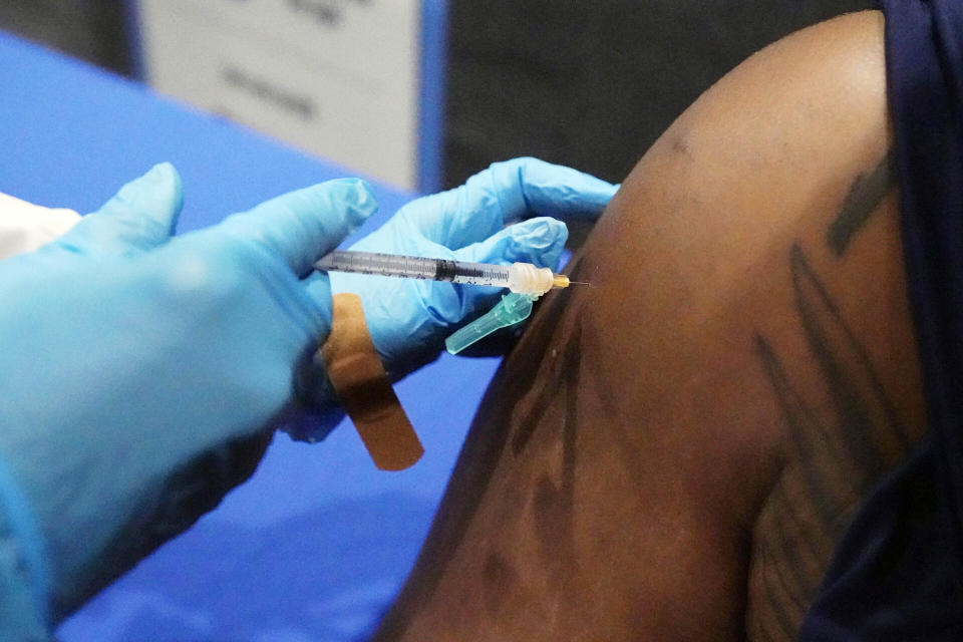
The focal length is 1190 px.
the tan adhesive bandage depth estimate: 16 inches
